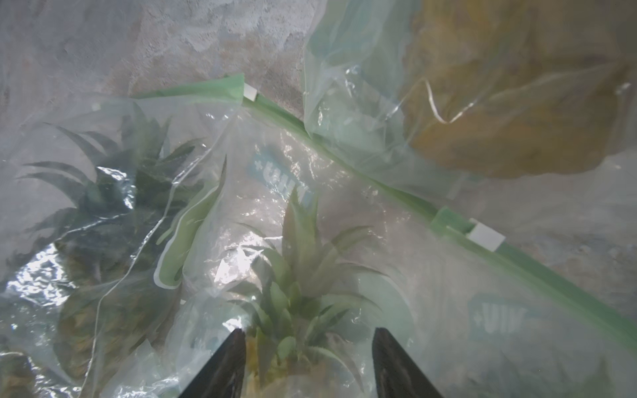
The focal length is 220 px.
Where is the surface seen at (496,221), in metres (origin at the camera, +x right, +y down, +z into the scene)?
(0.144, 0.007, 0.170)

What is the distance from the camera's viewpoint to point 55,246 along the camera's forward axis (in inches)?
5.78

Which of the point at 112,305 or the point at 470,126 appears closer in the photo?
the point at 470,126

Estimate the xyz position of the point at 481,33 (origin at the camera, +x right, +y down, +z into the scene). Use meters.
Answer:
(0.063, -0.060, 0.081)

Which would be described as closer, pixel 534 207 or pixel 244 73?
pixel 534 207

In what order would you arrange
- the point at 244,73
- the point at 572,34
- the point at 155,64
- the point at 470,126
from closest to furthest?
the point at 572,34 < the point at 470,126 < the point at 244,73 < the point at 155,64

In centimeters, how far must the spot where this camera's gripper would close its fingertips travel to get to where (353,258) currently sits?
10.7

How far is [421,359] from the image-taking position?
183mm

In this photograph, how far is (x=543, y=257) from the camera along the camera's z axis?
0.164 m

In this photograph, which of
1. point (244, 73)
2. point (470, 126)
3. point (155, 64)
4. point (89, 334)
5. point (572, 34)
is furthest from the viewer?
point (155, 64)

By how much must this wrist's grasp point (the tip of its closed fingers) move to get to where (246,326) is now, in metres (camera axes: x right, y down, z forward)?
(-0.043, 0.022, 0.056)

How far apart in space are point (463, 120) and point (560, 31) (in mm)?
32

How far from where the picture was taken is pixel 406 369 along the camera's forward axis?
2.76 inches

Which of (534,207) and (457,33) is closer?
(457,33)

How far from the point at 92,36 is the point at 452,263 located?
0.441m

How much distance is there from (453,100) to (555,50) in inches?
1.11

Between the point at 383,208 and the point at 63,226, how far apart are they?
23.2cm

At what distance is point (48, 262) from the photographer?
0.471ft

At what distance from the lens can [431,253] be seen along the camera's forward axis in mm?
181

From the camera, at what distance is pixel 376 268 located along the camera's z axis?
190 mm

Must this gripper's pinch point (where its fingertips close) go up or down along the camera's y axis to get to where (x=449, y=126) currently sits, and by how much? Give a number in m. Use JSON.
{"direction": "up", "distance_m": 0.086}

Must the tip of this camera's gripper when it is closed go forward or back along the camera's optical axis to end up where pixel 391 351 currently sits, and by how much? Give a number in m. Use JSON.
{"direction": "back", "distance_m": 0.017}

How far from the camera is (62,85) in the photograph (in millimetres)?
274

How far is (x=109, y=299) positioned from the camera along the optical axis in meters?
0.157

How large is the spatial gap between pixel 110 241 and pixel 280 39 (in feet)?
0.686

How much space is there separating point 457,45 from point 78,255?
239mm

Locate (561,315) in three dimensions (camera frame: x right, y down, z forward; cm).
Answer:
(18.4, 7.1, 16.2)
